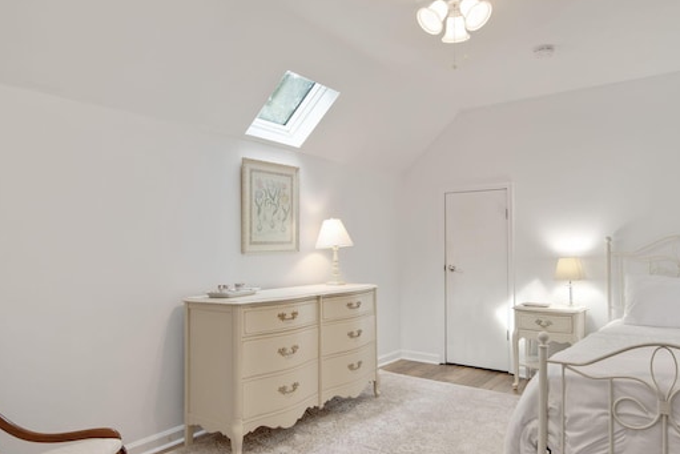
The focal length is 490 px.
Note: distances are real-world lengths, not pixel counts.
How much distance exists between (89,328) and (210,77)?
1655 millimetres

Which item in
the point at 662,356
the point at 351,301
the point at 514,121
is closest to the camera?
the point at 662,356

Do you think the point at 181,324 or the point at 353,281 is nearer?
the point at 181,324

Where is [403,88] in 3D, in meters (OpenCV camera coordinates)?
(0.57, -1.22, 4.28)

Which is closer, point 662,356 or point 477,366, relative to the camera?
point 662,356

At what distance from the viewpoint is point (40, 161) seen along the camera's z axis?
260 cm

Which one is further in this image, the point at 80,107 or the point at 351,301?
the point at 351,301

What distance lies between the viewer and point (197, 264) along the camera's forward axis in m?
3.34

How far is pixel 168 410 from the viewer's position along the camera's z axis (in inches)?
123

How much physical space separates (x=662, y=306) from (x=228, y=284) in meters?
3.15

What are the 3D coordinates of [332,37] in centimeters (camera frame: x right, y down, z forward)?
(-5, -130, 338)

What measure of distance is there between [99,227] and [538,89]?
12.2 ft

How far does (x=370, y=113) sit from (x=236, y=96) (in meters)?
1.39

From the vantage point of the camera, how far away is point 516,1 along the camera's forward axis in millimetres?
2658

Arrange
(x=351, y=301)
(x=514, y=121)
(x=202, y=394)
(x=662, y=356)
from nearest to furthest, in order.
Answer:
(x=662, y=356) → (x=202, y=394) → (x=351, y=301) → (x=514, y=121)

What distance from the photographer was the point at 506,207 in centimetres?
467

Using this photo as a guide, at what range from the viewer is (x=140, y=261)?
119 inches

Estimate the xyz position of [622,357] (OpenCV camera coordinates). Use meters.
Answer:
(1.51, 0.70, 2.50)

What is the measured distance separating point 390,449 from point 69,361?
1888mm

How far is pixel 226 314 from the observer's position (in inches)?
115

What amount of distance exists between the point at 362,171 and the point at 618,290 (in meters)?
2.58

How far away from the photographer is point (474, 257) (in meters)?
4.88

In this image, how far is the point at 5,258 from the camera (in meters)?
2.46
